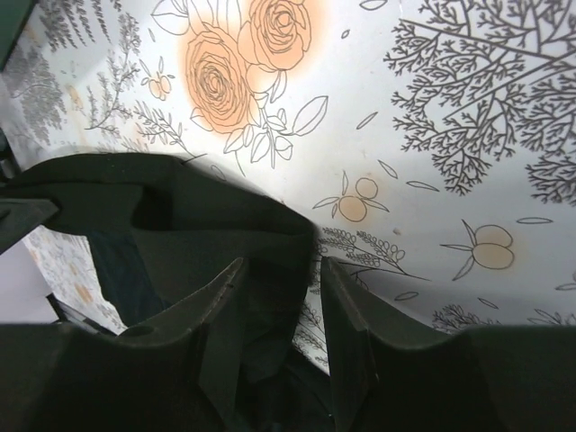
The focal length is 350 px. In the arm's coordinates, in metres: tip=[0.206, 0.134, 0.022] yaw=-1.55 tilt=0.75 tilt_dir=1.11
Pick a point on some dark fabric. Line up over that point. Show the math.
Dark fabric: at (121, 269)
Going straight down, the gripper lands at: (285, 265)
Gap right in the picture ≈ -0.194 m
Gap up in the picture ≈ -0.106 m
Picture right, in the arm's axes = (cos(yaw), sin(yaw)) = (cos(-1.55), sin(-1.55)) = (0.021, -1.000)
Picture up, in the arm's axes = (-sin(yaw), cos(yaw)) = (1.000, 0.021)
Move = gap right · picture right + gap up · picture up = -0.194 · (0.021, -1.000) + (-0.106) · (1.000, 0.021) = (-0.110, 0.192) m
New position = tip + move = (0.206, 0.134) + (-0.110, 0.192) = (0.096, 0.326) m
Distance to move = √((-0.110)² + 0.192²) = 0.221 m
Lined up to begin with (within 0.02 m)? 0.221 ≥ 0.02, so no
